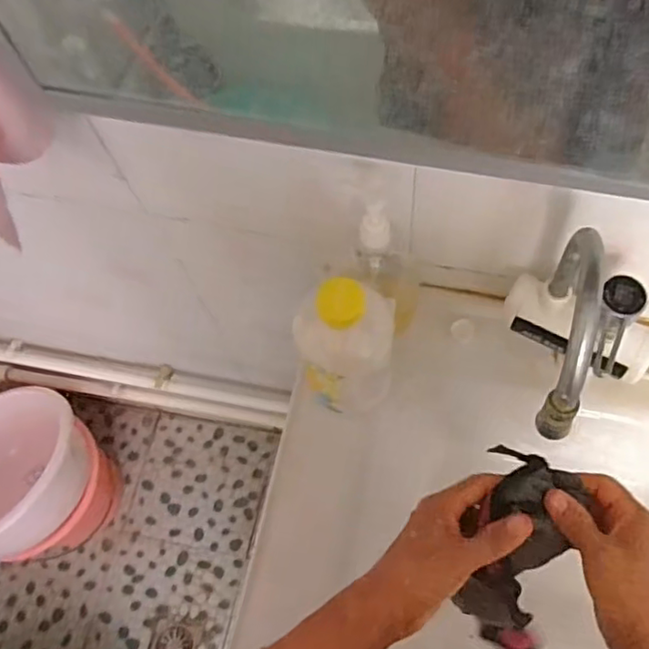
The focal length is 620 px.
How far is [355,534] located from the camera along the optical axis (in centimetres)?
64.3

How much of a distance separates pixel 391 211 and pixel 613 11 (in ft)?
1.179

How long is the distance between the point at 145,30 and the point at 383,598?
1.688 metres

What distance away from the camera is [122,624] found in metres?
1.372

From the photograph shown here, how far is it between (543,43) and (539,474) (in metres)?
0.311

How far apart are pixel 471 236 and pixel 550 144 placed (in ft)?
1.055

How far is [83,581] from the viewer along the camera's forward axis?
55.81 inches

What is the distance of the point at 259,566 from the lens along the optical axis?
1.995ft

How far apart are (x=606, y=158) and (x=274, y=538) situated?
47.3 centimetres

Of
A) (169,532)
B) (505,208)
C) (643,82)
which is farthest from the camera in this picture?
(169,532)

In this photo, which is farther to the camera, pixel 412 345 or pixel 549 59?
pixel 412 345

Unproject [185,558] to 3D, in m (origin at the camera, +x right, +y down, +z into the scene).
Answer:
(-0.309, 0.545, 1.425)

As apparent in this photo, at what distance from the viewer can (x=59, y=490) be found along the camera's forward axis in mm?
1144

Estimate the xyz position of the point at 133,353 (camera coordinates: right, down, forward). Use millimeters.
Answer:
(-347, 64, 1211)

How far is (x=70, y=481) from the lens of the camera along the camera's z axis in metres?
1.162

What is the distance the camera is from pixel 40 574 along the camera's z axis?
4.707 ft

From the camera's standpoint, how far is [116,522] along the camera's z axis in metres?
1.480

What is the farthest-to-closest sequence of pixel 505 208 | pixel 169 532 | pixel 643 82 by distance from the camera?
pixel 169 532, pixel 505 208, pixel 643 82

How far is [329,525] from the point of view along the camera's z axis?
637 mm

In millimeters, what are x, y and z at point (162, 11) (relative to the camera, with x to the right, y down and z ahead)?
(-401, -794, 1760)

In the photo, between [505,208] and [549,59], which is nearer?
[549,59]

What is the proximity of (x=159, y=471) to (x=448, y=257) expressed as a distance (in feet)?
3.555

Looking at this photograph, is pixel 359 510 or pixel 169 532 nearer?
pixel 359 510
